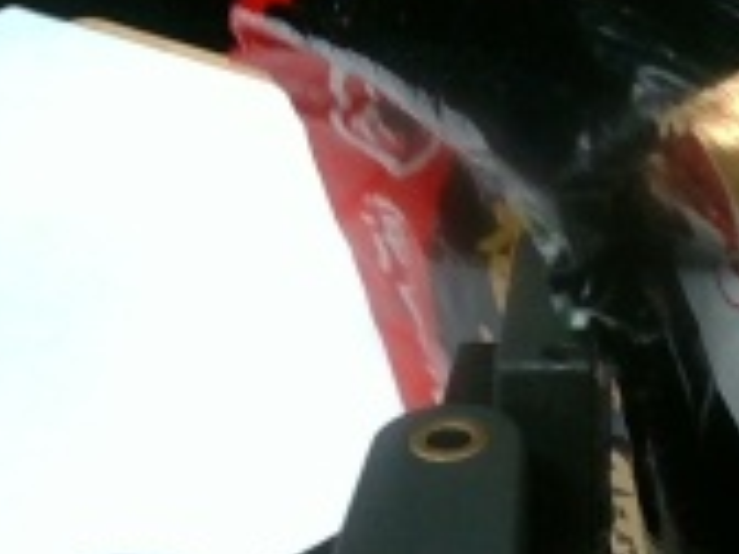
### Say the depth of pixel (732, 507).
82 mm

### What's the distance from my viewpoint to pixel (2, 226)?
498 mm

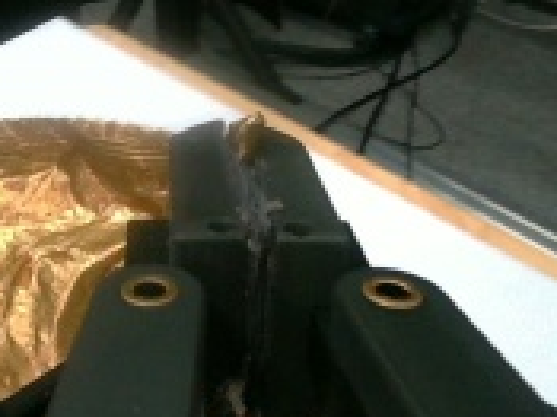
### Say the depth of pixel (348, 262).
82 mm

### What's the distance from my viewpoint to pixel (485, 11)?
1995 mm

